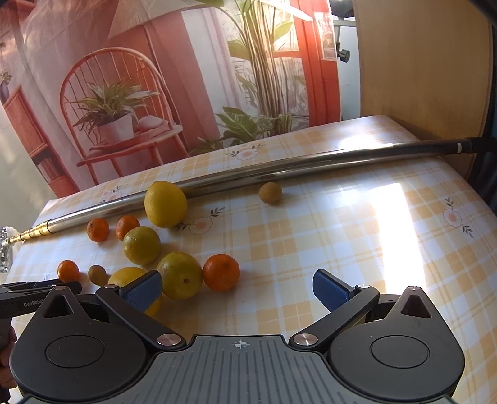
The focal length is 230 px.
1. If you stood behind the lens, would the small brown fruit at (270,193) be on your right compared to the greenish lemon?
Yes
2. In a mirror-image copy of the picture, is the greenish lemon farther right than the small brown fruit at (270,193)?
Yes
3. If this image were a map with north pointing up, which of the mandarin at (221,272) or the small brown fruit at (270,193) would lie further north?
The small brown fruit
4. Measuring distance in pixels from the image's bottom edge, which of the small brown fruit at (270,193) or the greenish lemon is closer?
The greenish lemon
